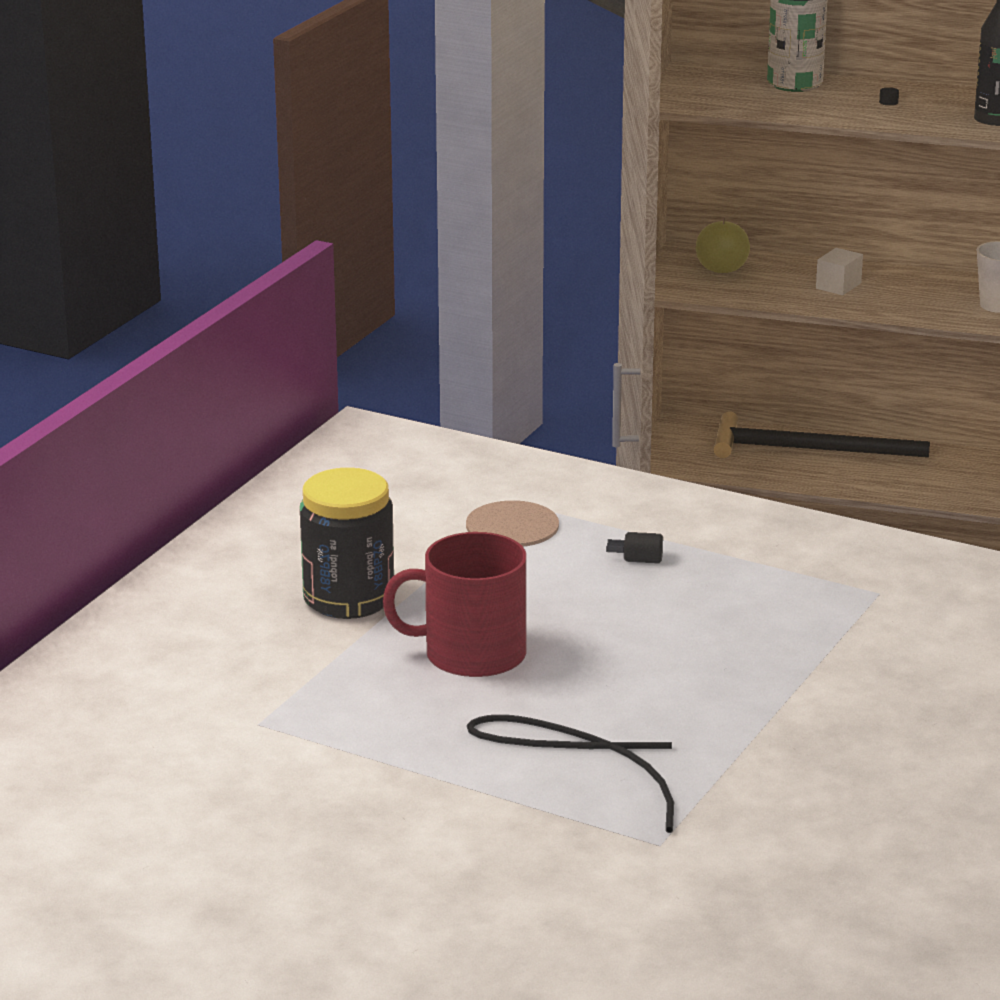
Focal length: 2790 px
(1) how far is the jar at (346, 542) from pixel (594, 854) in real life
(Unit: feet) Answer in JSON.
Solution: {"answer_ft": 1.4}
(2) distance from the coaster at (515, 521) to pixel (755, 195)? (Unit: feet) Answer in JSON.
Solution: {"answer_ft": 5.3}
(3) Tell me if the coaster at (515, 521) is nearer to the camera than 20 ft. Answer in JSON.
Solution: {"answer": true}
(4) The charger at (638, 547) and pixel (291, 436): distance? (Unit: feet) Answer in JSON.
Solution: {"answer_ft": 1.4}
(5) Guess how far the jar at (346, 542) is from the lens. (Unit: feet) Answer in JSON.
Solution: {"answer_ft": 8.0}
